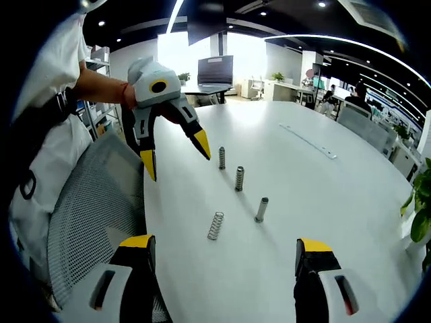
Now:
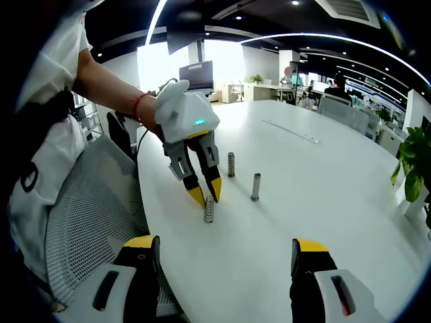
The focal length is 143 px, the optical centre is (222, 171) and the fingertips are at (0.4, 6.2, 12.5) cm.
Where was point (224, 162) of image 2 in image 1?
[232, 173]
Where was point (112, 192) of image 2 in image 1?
[117, 188]
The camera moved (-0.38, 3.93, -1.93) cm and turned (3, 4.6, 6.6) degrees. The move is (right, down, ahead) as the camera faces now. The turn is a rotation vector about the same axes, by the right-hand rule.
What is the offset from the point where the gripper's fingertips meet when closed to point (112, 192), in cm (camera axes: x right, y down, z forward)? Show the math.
Match in image 1: (117, 188)
Lens distortion: too large to triangulate
Depth by eye ≈ 24.0 cm
Right of the camera ≈ -23.6 cm
Down from the camera ≈ 4.4 cm
Offset = (right, down, depth) - fingertips = (-23.6, 4.4, 24.0) - (0.4, 6.2, 12.5) = (-24.0, -1.8, 11.5) cm
Would closing now pinch that exact spot? no
